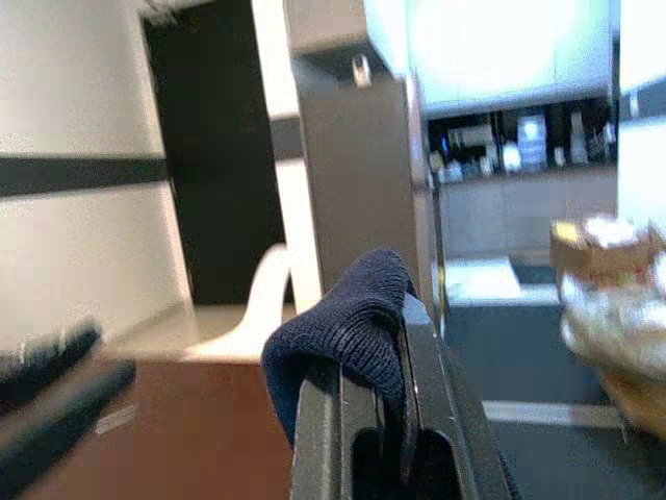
Q: what is distance of the point at [365, 284] to the camera
[a] 93 mm
[b] 23 mm
[c] 47 mm
[d] 187 mm
A: a
Q: From the camera, how far is the point at [284, 396]?
[a] 51 mm
[b] 84 mm
A: b
Q: Quick check: how far is the point at [454, 424] from the point at [284, 396]?
[a] 16 mm
[b] 34 mm
A: b
